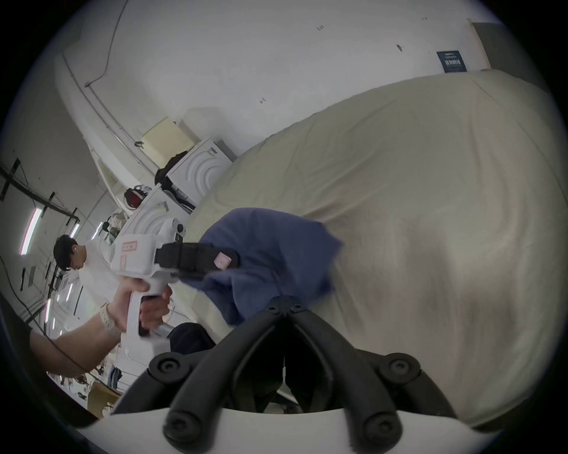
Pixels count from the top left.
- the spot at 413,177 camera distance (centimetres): 18.1
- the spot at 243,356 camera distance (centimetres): 5.3
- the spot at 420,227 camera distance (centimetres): 14.2
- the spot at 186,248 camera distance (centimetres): 17.8
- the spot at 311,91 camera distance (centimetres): 82.8
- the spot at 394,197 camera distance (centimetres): 18.6
